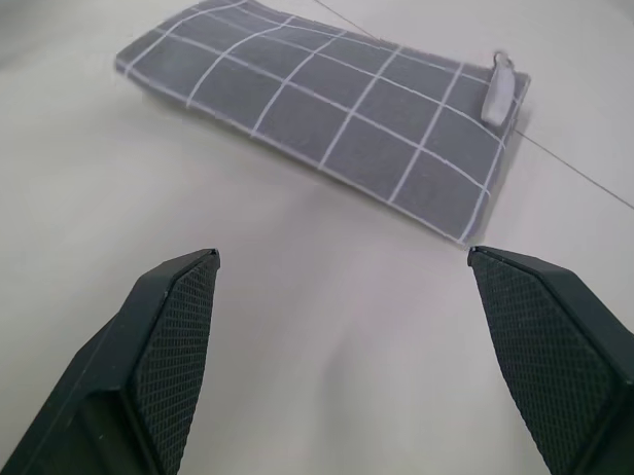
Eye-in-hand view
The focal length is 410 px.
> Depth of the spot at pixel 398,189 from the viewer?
0.213 metres
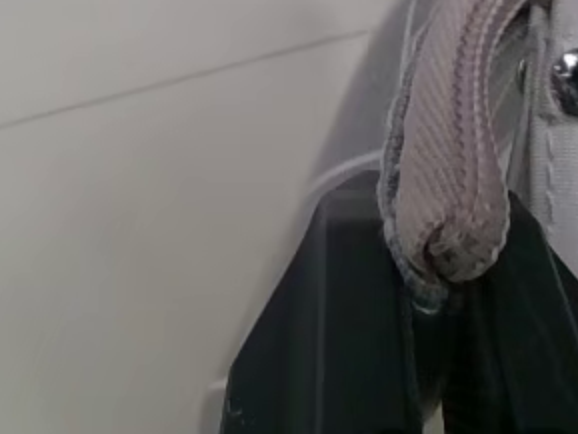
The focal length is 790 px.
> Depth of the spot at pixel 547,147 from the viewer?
0.084 metres
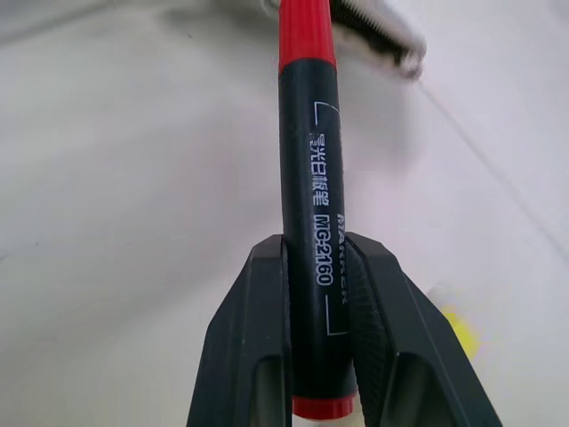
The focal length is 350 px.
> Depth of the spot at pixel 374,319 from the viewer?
0.063 metres
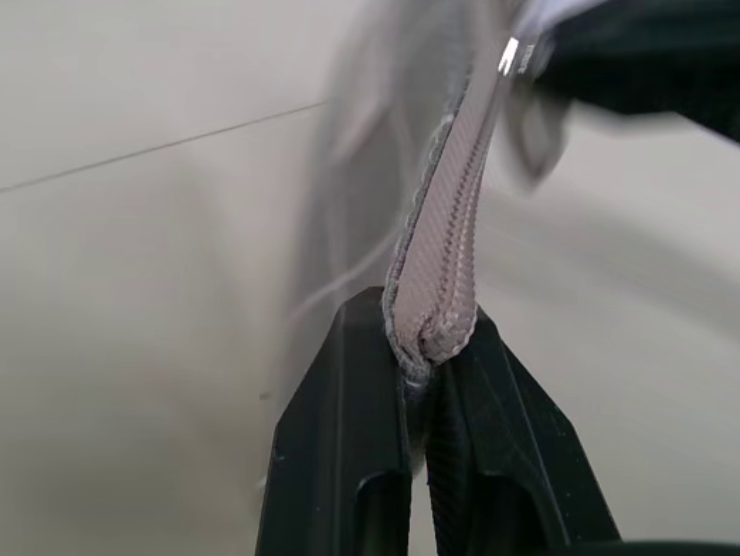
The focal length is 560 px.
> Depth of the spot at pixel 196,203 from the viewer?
0.253 metres
